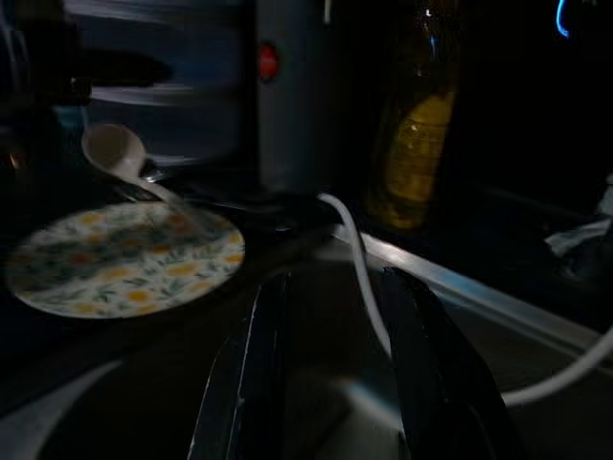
I'd like the distance from the camera to the floral plate at 125,260. Use mm. Leave out the unit.
350
How far away from the viewer does the point at 442,140 sit in mm? Leave out the unit.
419
What is the distance between the camera and the point at 103,195 in mm? Leave out the unit.
474
For the log: distance between the floral plate at 125,260 and the point at 103,195 in mm? Leave out the unit.
165
From where this photo was taken, how far away is the point at 47,92 in mm? Leave out the unit.
251
I'm wondering how far the point at 269,208 is from the point at 442,140. Use mm. Leave out the unit.
213
Which one is closer up, the point at 246,269 or the point at 269,208?
point at 246,269
